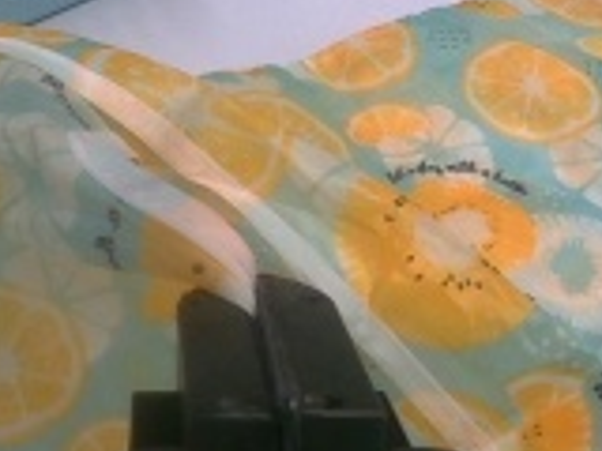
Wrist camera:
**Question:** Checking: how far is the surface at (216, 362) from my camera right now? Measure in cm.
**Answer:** 9.0 cm from the camera.

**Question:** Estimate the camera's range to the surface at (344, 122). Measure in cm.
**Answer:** Estimated at 31.6 cm.

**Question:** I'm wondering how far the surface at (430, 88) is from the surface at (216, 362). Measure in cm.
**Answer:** Somewhere around 25.5 cm.

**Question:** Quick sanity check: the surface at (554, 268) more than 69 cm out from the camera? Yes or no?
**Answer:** No.

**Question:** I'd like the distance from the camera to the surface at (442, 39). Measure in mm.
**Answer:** Approximately 347 mm.

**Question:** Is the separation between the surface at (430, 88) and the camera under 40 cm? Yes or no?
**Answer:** Yes.

